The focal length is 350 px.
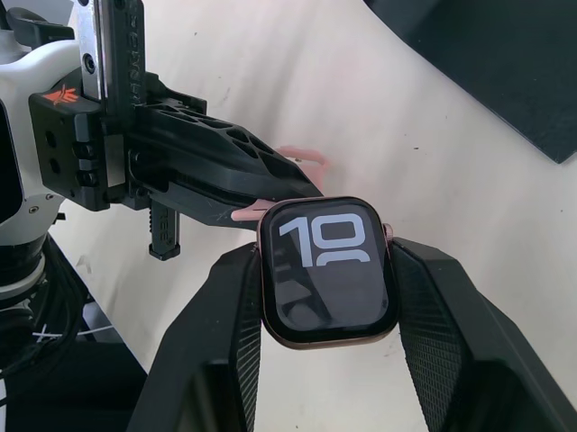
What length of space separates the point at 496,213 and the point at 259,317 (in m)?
0.109

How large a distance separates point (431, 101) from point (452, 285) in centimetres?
12.3

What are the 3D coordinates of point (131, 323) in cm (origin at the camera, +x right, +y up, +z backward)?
(-13.4, -8.9, -30.0)

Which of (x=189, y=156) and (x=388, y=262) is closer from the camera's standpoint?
(x=388, y=262)

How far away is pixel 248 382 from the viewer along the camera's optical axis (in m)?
0.068

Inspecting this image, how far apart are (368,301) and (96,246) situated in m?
0.355

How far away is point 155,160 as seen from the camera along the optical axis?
129mm

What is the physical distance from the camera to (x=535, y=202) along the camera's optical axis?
13.4 cm

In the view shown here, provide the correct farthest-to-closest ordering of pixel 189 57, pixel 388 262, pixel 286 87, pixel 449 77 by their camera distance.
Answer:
pixel 189 57 → pixel 286 87 → pixel 449 77 → pixel 388 262

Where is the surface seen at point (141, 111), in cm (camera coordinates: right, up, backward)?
(-5.3, 3.9, -12.7)

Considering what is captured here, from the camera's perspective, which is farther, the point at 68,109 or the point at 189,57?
the point at 189,57

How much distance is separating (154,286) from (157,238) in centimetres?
13.2

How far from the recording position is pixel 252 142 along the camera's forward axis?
12.9 cm

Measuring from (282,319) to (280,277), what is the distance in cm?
1.0

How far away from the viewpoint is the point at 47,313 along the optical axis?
10.61 inches

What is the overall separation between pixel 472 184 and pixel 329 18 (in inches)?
5.28

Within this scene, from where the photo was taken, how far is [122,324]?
31.0 cm

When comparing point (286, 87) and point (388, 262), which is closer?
point (388, 262)

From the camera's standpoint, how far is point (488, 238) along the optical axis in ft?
0.465

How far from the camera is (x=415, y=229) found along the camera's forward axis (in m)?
0.161

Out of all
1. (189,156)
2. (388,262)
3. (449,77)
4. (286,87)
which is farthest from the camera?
(286,87)

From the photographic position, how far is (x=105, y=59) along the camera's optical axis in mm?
115

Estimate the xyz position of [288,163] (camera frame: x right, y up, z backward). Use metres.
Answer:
(-0.001, 0.020, -0.129)
